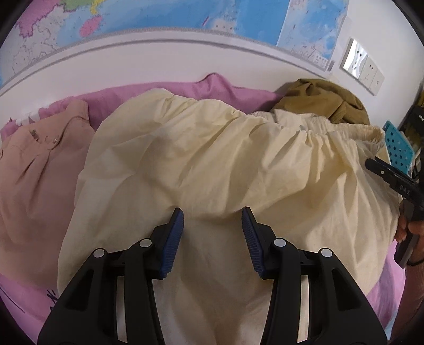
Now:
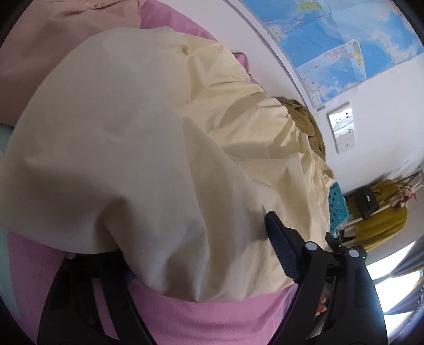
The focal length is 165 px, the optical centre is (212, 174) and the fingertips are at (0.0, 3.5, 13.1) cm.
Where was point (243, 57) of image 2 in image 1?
[216, 78]
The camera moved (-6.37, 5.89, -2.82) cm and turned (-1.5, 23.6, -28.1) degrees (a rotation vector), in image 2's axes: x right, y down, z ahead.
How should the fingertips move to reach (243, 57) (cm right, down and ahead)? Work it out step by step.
Match in image 1: (216, 78)
Lens distortion: large, but it mostly cancels out here
Without the rotation = (216, 78) rotated by (1.5, -23.6, 28.1) degrees = (197, 68)
Shift in x = 197 - 243 = -46 px
Pixels from centre = 197 - 212 = -15 px
Depth = (focal length · move right - pixels from centre · move ahead) / shift = (165 · (-6.37) - (-15) · (-2.82)) / (-46) = (-1051.05 - 42.3) / (-46) = -1093.35 / (-46) = 23.8 cm
Right of the camera ≈ 5.5 cm
Down from the camera ≈ -20.9 cm
From the fingertips = (right, down, depth) - fingertips = (5.5, -20.9, 23.8) - (0.0, 3.5, 13.1) = (5.5, -24.4, 10.7) cm
Between the fingers? no
